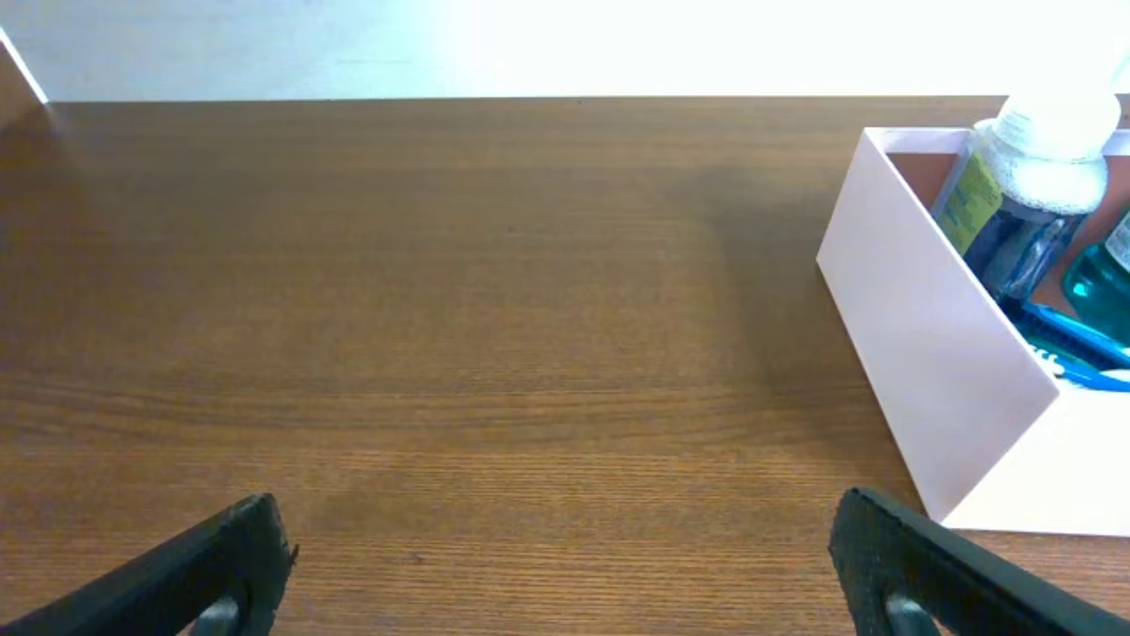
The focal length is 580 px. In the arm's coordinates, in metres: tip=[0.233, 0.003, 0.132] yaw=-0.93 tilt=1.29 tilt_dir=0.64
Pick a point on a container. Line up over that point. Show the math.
Container: pixel (934, 382)
Where the gripper would land: below the image
Gap right in the image: about 0.159 m
Gap up in the image: about 0.117 m
Image right, in the arm's axes = (cos(yaw), sin(yaw)) = (cos(-0.93), sin(-0.93)) = (0.598, -0.802)
Image up, in the arm's axes = (-sin(yaw), cos(yaw)) = (0.802, 0.598)
Move = gap right * image right + gap up * image up = 0.159 * (0.598, -0.802) + 0.117 * (0.802, 0.598) = (0.189, -0.058) m
New position = tip + move = (0.233, 0.003) + (0.189, -0.058) = (0.422, -0.055) m
Length of the move = sqrt(0.189^2 + (-0.058)^2) = 0.198 m
Lined up already (within 0.02 m)? 0.198 >= 0.02, so no
